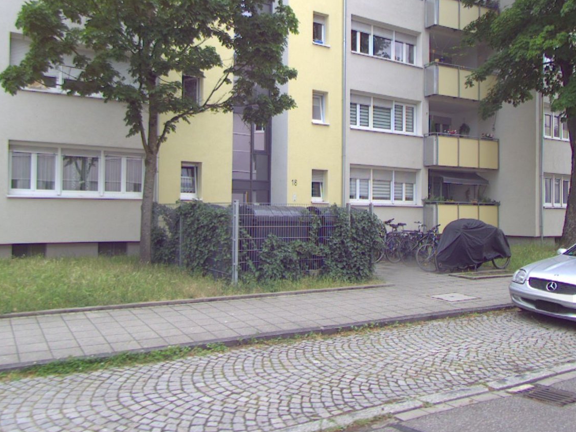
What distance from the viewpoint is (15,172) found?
1356cm

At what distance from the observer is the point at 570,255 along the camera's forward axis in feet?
27.1

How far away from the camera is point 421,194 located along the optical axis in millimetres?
21113

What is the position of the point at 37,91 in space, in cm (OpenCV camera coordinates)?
(-675, -322, 1329)

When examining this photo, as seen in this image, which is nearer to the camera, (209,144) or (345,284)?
(345,284)

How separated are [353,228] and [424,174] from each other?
12.2 m

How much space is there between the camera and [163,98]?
9992 mm

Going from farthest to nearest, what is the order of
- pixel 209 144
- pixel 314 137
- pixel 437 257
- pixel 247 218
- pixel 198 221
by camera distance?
1. pixel 314 137
2. pixel 209 144
3. pixel 437 257
4. pixel 198 221
5. pixel 247 218

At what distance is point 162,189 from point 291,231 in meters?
7.12

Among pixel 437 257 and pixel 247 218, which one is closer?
pixel 247 218

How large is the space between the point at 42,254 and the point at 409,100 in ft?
51.0

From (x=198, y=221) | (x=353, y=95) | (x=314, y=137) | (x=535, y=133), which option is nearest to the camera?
(x=198, y=221)

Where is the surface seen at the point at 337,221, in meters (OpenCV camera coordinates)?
(0.95, 0.09, 9.89)

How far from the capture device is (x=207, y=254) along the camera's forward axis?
9.70m

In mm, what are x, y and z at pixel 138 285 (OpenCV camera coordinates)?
(-2298, 1031, 7719)

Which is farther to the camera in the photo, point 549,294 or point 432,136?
point 432,136

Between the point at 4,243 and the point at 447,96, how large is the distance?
17.7 meters

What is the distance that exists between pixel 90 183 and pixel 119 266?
5890mm

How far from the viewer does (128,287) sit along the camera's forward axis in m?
7.66

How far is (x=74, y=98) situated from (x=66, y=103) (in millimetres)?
248

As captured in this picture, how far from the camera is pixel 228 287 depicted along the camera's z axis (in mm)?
8386

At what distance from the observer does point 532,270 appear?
301 inches

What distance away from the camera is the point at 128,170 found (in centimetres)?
1526
